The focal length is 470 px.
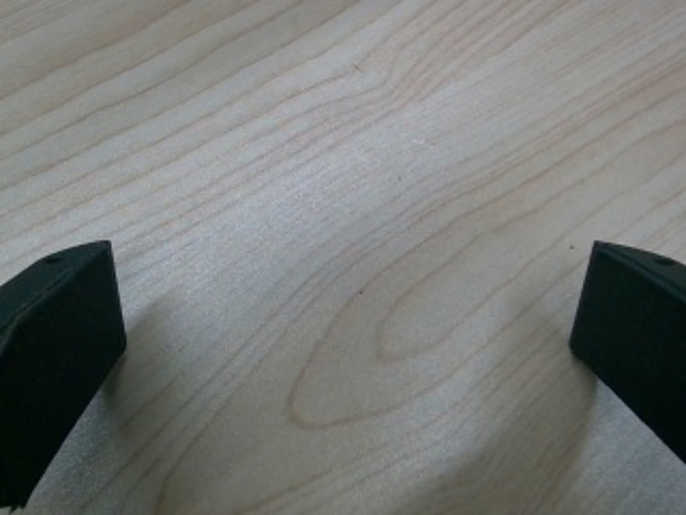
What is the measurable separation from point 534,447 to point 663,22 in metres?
0.105

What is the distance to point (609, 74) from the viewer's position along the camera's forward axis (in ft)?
0.351

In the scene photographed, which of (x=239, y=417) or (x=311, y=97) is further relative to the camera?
(x=311, y=97)

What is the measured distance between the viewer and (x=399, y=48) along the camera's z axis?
0.106 metres

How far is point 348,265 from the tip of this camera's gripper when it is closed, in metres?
0.029

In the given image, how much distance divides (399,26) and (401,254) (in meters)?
0.058

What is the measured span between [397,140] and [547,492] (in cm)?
6.6

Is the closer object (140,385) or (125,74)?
(140,385)

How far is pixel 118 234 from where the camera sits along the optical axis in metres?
0.082

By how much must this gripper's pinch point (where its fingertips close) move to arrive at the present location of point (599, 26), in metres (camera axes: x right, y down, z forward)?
(0.058, -0.056, 0.001)

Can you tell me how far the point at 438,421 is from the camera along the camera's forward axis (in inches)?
2.90

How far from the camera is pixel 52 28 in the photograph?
101mm

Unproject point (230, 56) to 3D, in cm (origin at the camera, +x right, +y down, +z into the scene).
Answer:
(-2.5, -4.4, 10.1)

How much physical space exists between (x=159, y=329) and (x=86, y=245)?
2.0 cm

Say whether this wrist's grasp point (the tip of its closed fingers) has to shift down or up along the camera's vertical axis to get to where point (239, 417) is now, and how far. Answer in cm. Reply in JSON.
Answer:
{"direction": "down", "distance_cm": 2.3}

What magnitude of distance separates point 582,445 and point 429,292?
33 millimetres

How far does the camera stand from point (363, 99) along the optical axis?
9.9 cm

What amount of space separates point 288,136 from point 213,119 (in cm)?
1.6

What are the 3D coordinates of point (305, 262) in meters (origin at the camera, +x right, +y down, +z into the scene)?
(-0.007, 0.001, 0.083)

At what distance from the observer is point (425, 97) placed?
0.100 m

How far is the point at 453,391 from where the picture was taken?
0.249 feet

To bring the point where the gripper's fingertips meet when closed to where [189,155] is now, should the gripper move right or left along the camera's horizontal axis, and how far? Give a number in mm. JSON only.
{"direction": "left", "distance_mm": 32}

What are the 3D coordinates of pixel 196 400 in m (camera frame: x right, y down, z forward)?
(-0.023, 0.022, 0.072)

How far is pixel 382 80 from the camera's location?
0.101 meters
